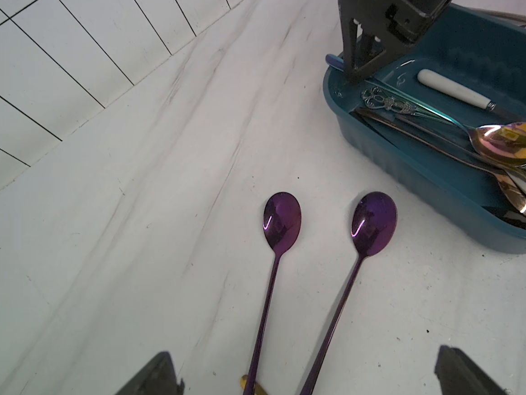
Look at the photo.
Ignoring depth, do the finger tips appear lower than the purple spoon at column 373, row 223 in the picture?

Yes.

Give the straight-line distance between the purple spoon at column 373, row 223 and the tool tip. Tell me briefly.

17.9 centimeters, roughly.

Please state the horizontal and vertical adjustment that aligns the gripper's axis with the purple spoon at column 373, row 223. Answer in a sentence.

Move the gripper 6.5 centimeters to the right and 5.4 centimeters down.

